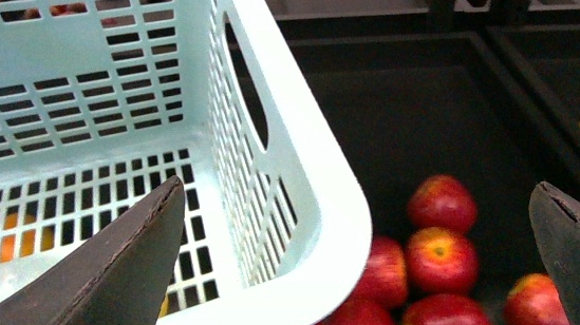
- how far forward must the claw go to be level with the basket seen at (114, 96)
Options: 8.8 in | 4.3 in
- 8.8 in
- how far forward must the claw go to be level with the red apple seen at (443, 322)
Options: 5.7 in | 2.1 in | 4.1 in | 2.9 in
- 5.7 in
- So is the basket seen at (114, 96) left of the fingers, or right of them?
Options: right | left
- left
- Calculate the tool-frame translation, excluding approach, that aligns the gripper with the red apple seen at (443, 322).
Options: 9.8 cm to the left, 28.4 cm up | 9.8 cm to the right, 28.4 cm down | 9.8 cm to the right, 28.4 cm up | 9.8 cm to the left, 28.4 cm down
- 9.8 cm to the right, 28.4 cm down
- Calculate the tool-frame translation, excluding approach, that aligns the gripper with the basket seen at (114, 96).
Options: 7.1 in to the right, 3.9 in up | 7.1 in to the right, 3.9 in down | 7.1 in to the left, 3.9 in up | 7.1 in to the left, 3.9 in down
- 7.1 in to the left, 3.9 in down
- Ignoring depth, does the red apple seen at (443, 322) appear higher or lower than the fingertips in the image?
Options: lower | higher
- lower
